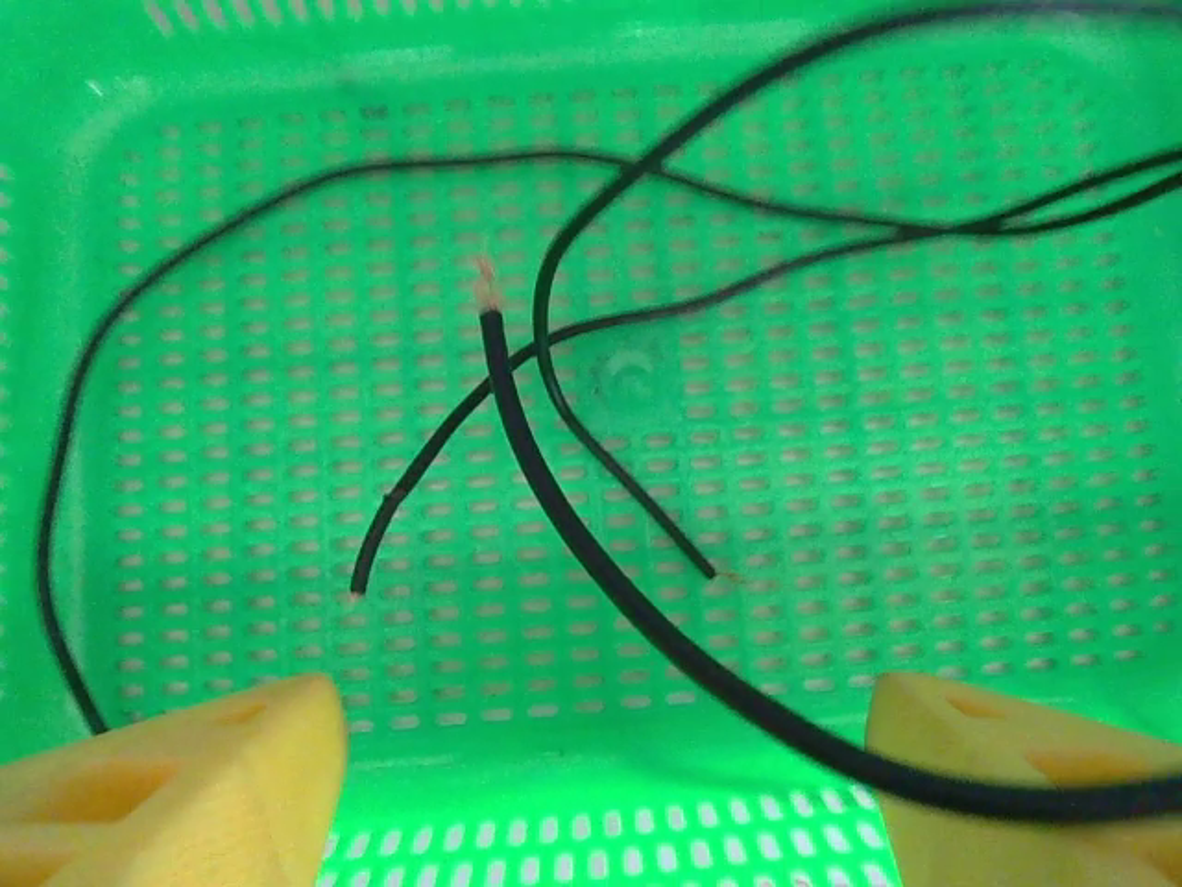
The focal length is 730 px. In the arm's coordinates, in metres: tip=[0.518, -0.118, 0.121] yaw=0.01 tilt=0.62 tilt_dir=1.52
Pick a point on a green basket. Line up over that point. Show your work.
Green basket: pixel (920, 438)
Spot straight below the gripper: (589, 642)
Offset right in the image ≈ 0.088 m
Offset up in the image ≈ 0.051 m
Image right, in the arm's axes = (cos(yaw), sin(yaw)) = (cos(0.01), sin(0.01)) = (1.000, 0.010)
Image up, in the arm's axes = (-sin(yaw), cos(yaw)) = (-0.010, 1.000)
Move = offset right * image right + offset up * image up = 0.088 * (1.000, 0.010) + 0.051 * (-0.010, 1.000) = (0.087, 0.052) m
Target = tip + move = (0.518, -0.118) + (0.087, 0.052) = (0.605, -0.066) m
Length of the move = sqrt(0.087^2 + 0.052^2) = 0.101 m
Lined up already (within 0.02 m)? 0.101 >= 0.02, so no
